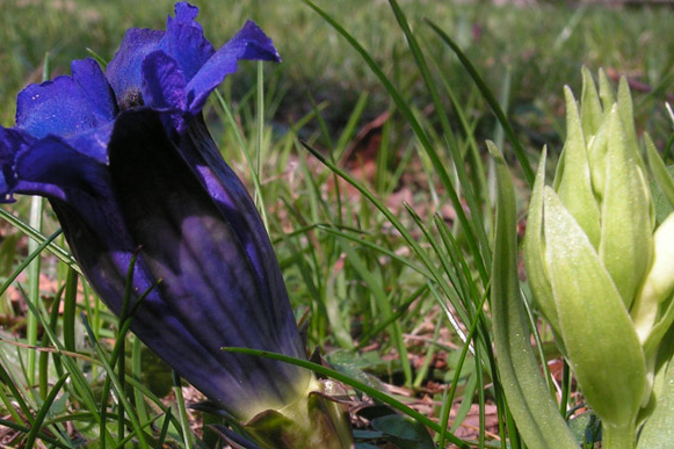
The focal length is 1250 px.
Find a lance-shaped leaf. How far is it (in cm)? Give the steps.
Pixel: (593, 319)
Endpoints: (546, 189), (628, 421)
Span in the image = √((628 − 546)² + (421 − 189)²) = 246 px
Physical span ≈ 3.4 cm
Depth = focal length × physical span / span in the image = 1250 × 3.4 / 246 = 17.3 cm
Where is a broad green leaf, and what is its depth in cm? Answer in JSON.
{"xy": [536, 390], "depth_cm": 18.4}
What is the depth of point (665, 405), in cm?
18.0
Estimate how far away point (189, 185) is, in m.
0.186
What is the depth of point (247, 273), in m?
0.194
